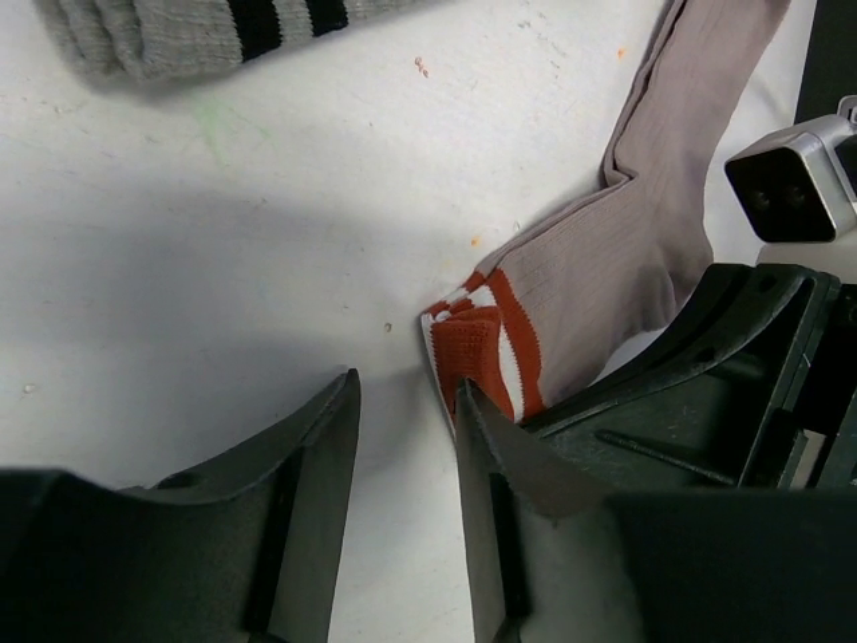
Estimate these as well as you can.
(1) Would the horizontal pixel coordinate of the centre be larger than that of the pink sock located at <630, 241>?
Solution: no
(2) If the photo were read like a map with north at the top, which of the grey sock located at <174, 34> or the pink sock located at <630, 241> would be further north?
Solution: the grey sock
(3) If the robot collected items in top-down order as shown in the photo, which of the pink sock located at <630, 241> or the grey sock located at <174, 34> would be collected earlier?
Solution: the grey sock
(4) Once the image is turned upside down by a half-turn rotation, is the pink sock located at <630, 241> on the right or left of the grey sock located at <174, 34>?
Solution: left
